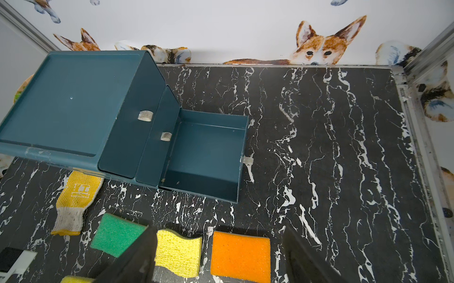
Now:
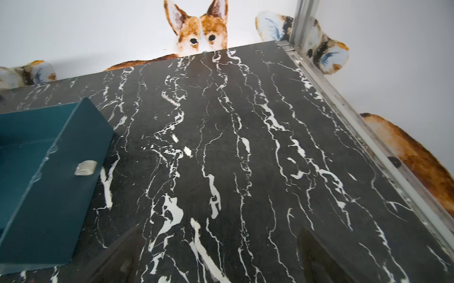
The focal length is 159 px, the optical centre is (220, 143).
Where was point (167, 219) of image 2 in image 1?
[286, 200]
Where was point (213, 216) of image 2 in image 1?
[312, 207]
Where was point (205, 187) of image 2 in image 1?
[309, 189]
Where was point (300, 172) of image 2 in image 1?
[373, 201]
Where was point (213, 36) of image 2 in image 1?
[329, 52]
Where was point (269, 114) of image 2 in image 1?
[363, 151]
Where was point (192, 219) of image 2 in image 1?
[300, 205]
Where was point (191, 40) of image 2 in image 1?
[307, 52]
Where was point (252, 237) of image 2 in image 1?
[334, 225]
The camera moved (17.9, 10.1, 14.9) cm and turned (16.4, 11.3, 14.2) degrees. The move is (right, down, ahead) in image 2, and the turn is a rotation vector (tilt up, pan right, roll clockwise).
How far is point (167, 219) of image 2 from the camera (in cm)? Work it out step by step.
In image 1: (286, 200)
Lens distortion: small, but non-square pixels can throw off triangulation
Depth ≈ 18.6 cm
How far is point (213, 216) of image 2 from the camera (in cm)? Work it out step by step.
In image 1: (312, 207)
Lens distortion: small
With the camera's turn undone = (312, 207) rotated by (-16.4, -11.3, -14.2) degrees = (302, 234)
Disparity in x = 302 − 213 = 89 px
Pixels from centre = 302 − 220 = 82 px
Depth = (focal length × move right − pixels from centre × move ahead) ÷ disparity = (159 × 17.9 − 82 × 14.9) ÷ 89 = (2846.1 − 1221.8) ÷ 89 = 1624.3 ÷ 89 = 18.3 cm
